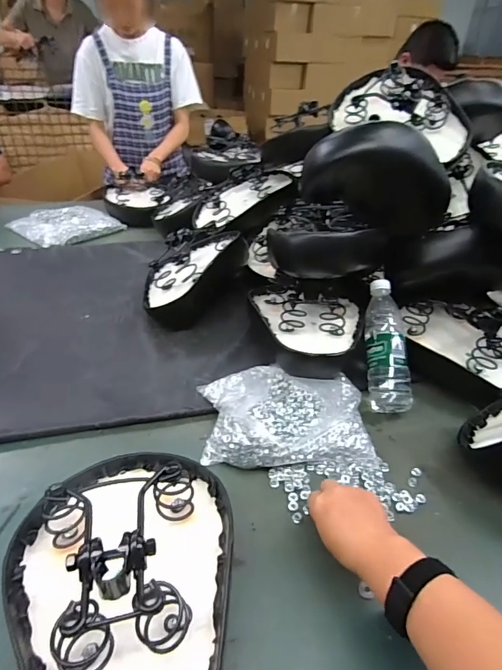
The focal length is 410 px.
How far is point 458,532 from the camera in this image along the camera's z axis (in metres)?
0.52

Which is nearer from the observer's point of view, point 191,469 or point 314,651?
point 314,651

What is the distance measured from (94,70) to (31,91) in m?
0.78

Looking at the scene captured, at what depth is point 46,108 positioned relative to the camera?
194.0cm

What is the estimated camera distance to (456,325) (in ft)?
2.48

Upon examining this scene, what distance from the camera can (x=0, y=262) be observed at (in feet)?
3.33

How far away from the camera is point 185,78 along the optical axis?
1.45m

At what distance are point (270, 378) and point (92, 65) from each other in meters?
1.29

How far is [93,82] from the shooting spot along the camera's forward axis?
138.1 cm

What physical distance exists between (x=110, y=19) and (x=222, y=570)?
5.149 feet

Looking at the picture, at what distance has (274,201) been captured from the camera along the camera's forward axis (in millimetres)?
987

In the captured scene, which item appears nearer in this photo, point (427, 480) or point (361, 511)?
point (361, 511)

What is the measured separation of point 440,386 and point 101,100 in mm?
1410

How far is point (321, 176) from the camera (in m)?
0.71

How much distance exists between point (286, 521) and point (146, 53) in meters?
1.49

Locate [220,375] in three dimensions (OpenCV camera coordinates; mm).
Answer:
(-53, 69, 708)

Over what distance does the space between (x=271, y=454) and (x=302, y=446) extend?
0.158 ft

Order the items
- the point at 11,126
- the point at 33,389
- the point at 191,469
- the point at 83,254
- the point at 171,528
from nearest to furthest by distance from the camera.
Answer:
the point at 171,528
the point at 191,469
the point at 33,389
the point at 83,254
the point at 11,126

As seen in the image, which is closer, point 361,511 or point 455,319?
point 361,511

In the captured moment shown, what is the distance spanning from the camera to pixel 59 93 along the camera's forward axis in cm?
195.2

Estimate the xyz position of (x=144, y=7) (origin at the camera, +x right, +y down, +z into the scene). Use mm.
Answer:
(-334, -1024, 1293)

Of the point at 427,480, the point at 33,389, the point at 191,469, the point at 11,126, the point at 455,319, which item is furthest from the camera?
the point at 11,126

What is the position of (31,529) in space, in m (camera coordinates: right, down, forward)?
(-0.228, 0.202, 0.430)
